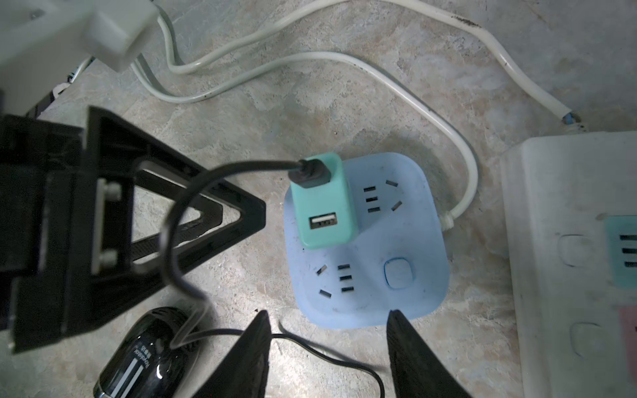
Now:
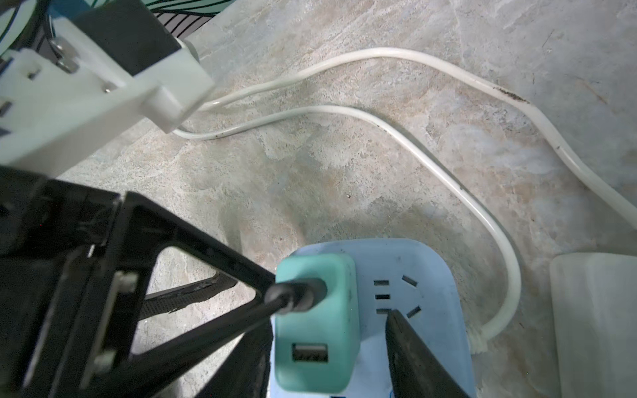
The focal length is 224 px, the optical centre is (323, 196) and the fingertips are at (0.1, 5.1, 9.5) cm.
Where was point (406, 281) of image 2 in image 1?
[389, 184]
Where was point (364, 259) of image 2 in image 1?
[354, 172]
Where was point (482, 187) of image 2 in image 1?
[447, 107]
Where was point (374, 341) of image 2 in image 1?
[369, 233]
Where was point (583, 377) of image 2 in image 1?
[520, 229]
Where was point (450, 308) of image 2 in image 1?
[424, 197]
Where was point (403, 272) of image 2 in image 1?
[386, 178]
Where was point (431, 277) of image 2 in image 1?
[408, 177]
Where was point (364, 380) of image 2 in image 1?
[363, 260]
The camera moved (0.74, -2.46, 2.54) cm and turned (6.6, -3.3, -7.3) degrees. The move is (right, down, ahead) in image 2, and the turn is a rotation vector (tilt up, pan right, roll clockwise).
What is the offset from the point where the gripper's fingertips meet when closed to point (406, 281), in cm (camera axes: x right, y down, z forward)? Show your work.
Match in image 1: (389, 184)
Lens distortion: small, but non-square pixels can throw off triangulation
Estimated depth ≈ 11.1 cm
Right of the camera ≈ 4.1 cm
Down from the camera ≈ 3.9 cm
From the fingertips = (right, down, depth) - fingertips = (4.1, 3.9, 11.1) - (0.1, 5.1, 9.5) = (4.0, -1.2, 1.6) cm
Between the fingers? no
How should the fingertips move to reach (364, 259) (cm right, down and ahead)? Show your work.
Match in image 1: (354, 172)
Lens distortion: small, but non-square pixels can throw off triangulation
Estimated depth ≈ 11.7 cm
Right of the camera ≈ 2.2 cm
Down from the camera ≈ 3.0 cm
From the fingertips = (right, down, depth) - fingertips = (2.2, 3.0, 11.7) - (0.1, 5.1, 9.5) = (2.1, -2.1, 2.2) cm
Between the fingers? no
